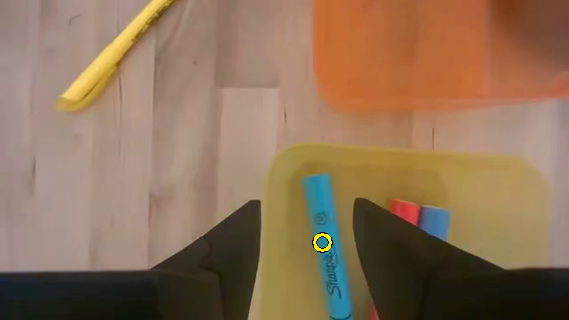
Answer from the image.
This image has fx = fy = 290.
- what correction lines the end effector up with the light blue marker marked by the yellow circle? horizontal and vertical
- Right 13 mm, down 48 mm.
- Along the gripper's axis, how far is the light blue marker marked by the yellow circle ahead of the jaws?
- ~47 mm.
